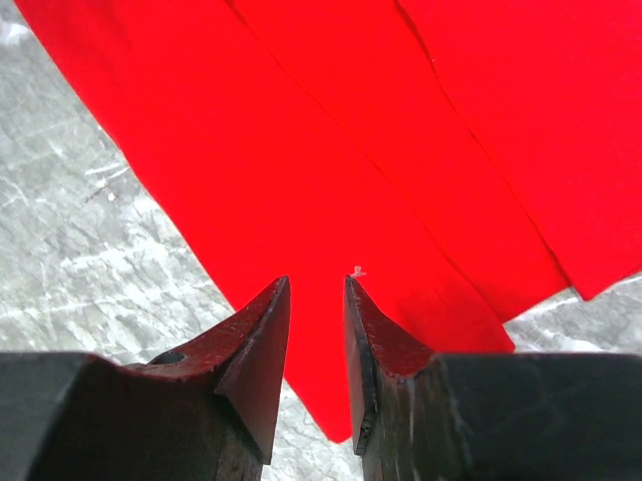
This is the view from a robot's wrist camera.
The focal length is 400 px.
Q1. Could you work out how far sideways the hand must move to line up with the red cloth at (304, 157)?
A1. 0.9 cm to the left

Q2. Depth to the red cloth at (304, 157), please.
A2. about 21.6 cm

